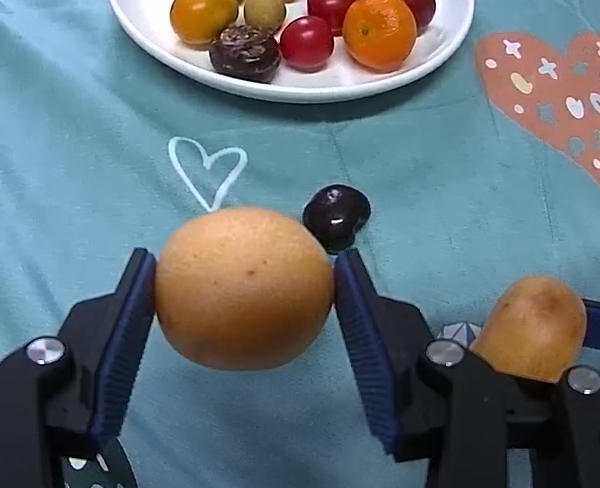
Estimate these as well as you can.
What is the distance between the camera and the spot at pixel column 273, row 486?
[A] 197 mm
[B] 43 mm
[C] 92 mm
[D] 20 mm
[A] 197 mm
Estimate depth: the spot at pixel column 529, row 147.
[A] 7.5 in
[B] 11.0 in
[B] 11.0 in
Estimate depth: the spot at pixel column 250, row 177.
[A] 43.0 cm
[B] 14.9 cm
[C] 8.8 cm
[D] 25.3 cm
[D] 25.3 cm
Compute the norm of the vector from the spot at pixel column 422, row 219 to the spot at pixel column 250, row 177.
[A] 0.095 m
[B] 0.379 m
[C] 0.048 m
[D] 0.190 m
[A] 0.095 m
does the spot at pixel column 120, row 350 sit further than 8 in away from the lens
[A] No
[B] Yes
[A] No
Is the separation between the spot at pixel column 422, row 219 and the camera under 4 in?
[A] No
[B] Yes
[A] No
